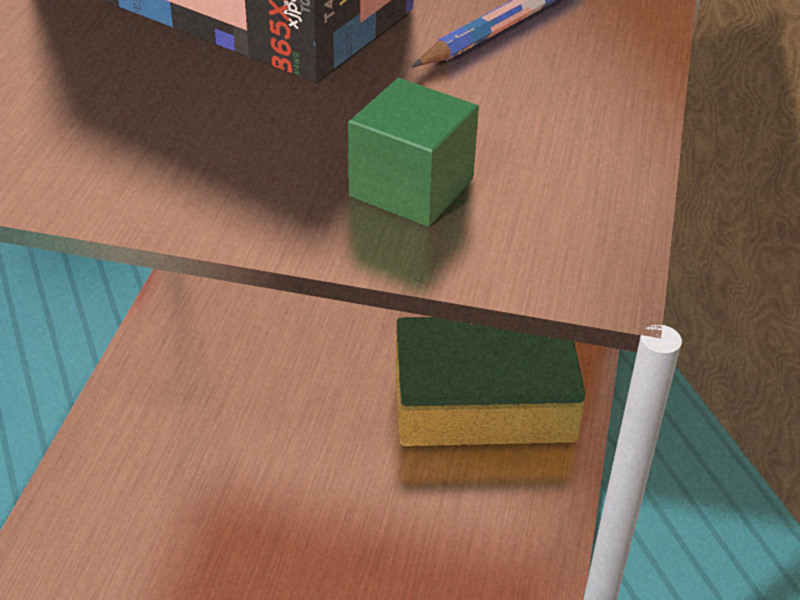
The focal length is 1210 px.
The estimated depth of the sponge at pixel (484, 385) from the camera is 22.9 inches.
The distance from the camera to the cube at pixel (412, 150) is 13.4 inches.
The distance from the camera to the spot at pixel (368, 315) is 26.4 inches.
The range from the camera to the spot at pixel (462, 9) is 17.7 inches.
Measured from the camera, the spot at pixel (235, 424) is 24.0 inches away.
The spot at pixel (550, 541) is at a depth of 22.0 inches.
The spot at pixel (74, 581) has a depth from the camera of 21.2 inches.
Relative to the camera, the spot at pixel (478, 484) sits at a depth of 23.0 inches.
